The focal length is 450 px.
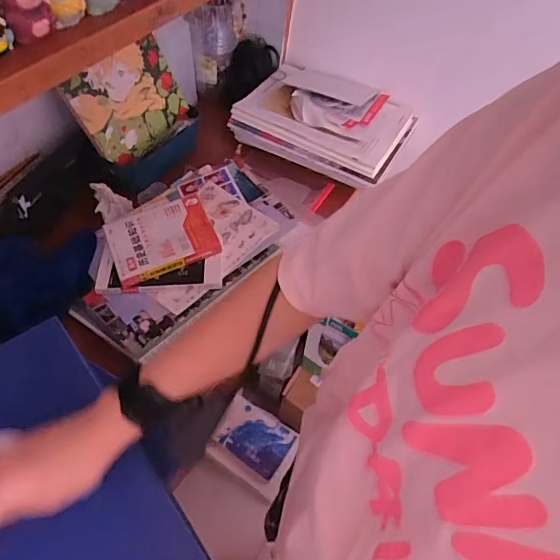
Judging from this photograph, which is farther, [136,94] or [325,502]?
[136,94]

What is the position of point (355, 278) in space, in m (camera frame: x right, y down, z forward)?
(0.053, -0.002, 0.328)

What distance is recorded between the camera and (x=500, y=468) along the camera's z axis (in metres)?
0.20

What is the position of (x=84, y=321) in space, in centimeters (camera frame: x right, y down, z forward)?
(-26.0, 5.5, 58.5)

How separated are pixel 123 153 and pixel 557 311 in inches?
27.23

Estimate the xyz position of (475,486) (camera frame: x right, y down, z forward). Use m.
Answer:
(0.083, 0.089, 0.205)

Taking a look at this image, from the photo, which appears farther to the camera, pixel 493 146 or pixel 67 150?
pixel 67 150

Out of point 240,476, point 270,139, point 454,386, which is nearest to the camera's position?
point 454,386

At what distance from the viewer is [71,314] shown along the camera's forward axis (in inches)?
23.35

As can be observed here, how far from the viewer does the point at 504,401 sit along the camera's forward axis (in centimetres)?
19.8

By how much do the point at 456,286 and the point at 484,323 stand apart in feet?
0.09

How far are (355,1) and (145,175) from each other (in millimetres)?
614

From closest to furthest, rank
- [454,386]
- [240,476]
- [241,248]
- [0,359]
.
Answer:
1. [454,386]
2. [0,359]
3. [241,248]
4. [240,476]

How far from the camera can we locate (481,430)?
0.21 meters

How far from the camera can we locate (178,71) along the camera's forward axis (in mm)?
909

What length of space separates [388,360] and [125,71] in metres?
0.67

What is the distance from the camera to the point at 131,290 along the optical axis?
59.8cm

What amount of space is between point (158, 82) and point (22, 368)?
21.43 inches

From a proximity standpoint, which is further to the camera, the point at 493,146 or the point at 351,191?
the point at 351,191

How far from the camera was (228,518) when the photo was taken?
3.929ft

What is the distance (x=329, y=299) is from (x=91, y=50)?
0.30m

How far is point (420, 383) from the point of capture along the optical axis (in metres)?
0.24

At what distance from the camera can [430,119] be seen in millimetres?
864
